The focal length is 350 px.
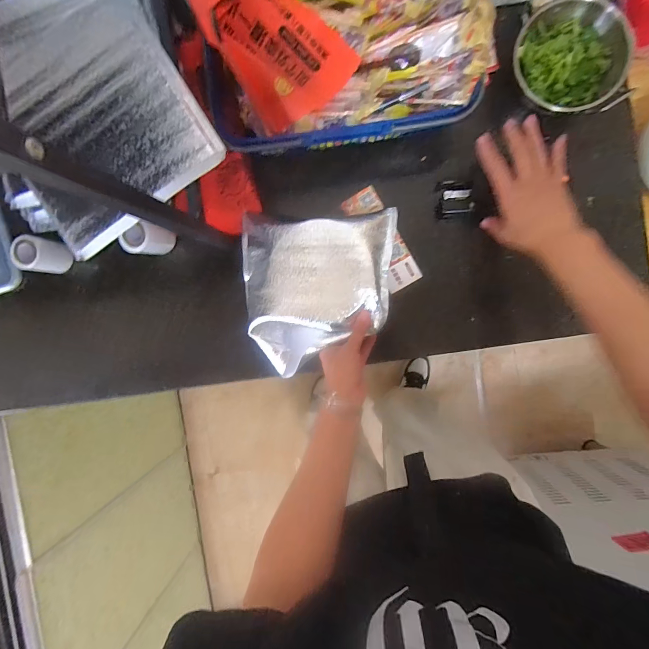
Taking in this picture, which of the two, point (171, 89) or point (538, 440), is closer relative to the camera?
point (171, 89)

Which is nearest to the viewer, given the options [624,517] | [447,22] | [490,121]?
[447,22]

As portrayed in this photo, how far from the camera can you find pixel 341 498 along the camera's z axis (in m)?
0.403

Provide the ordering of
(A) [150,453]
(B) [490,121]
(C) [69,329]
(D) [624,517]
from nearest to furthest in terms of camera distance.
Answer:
(B) [490,121]
(C) [69,329]
(D) [624,517]
(A) [150,453]

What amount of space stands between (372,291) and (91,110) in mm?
415

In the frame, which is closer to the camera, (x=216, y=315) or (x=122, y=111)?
(x=122, y=111)

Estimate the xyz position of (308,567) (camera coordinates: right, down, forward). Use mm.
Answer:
(-16, 247, 361)

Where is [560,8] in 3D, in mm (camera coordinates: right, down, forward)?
(306, -409, 459)

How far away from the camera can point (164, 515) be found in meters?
1.159

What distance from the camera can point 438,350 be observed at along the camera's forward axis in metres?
0.533

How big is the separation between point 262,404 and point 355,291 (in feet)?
3.248

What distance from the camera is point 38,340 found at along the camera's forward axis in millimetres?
631

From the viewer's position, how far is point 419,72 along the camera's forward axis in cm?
43.9

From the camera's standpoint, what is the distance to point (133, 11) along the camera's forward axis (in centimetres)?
43.2

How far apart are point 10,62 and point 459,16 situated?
54.1 centimetres

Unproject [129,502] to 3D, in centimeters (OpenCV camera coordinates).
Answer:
(-56.7, 51.7, 102.8)

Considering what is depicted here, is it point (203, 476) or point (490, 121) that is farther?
point (203, 476)

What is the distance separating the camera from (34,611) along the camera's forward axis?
699 millimetres

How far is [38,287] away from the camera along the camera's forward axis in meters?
0.609

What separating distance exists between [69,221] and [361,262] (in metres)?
0.382

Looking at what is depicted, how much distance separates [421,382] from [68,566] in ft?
3.582

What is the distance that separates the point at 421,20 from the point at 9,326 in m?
0.796

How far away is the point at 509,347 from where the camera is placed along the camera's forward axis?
1267 mm
